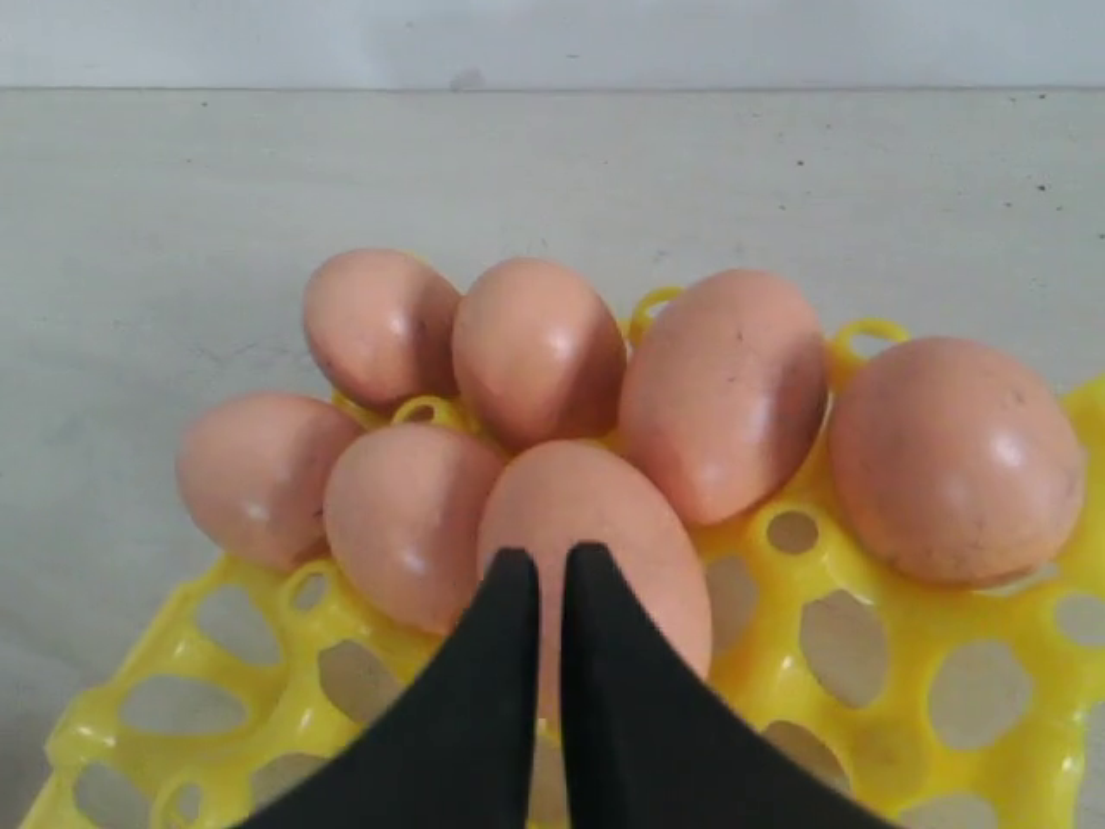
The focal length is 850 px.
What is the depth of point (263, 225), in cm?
37.6
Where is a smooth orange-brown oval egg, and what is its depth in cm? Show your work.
Position in the image: (727, 379)
Opposite edges: (659, 313), (797, 468)
Apparent span = sqrt((797 - 659)^2 + (468 - 313)^2) = 208 px
Real span: about 4.3 cm
Depth = focal length * real span / apparent span = 850 * 4.3 / 208 = 17.6 cm
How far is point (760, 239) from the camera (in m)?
0.27
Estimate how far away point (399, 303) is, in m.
0.22
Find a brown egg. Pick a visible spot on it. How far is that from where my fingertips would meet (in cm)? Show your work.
Where the fingertips would meet: pixel (546, 605), depth: about 12.0 cm
Brown egg: pixel (957, 456), depth: about 14.5 cm
Ahead = object depth - fingertip depth = 14.5 - 12.0 = 2.5 cm
Right of the fingertips: about 7.0 cm
Down from the fingertips: about -1.9 cm
Distance = sqrt(ahead^2 + right^2 + down^2) = sqrt(2.5^2 + 7.0^2 + (-1.9)^2) = 7.7 cm
